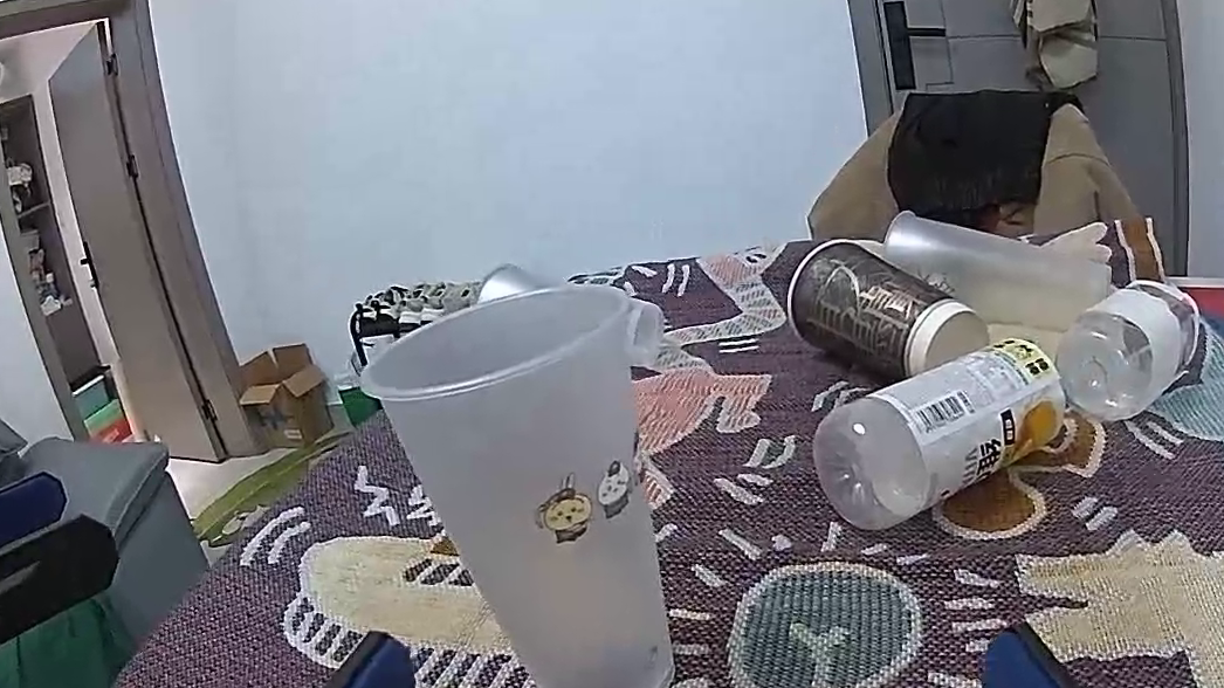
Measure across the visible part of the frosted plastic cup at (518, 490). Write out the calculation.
True size ≈ 14.4 cm
Opposite edges: (498, 300), (539, 686)
Size in pixels = √((539 - 498)² + (686 - 300)²) = 388 px
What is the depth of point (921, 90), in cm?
166.8
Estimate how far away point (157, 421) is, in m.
2.782
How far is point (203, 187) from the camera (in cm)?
232.9
